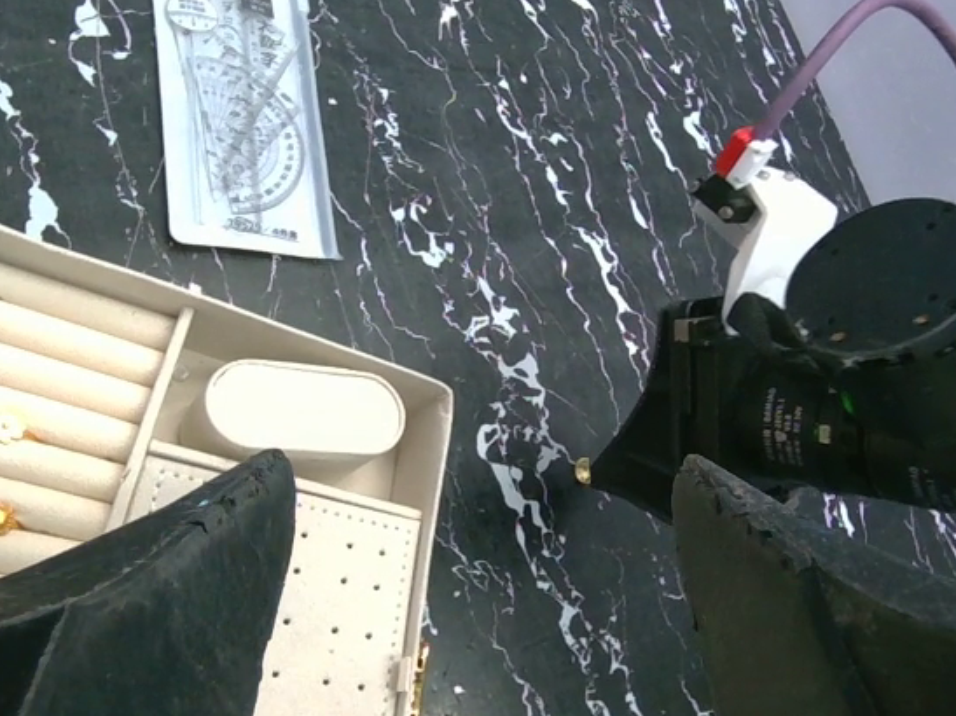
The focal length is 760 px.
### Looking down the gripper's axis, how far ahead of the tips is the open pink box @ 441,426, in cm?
That'd be 9.0 centimetres.

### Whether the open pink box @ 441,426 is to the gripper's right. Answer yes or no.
No.

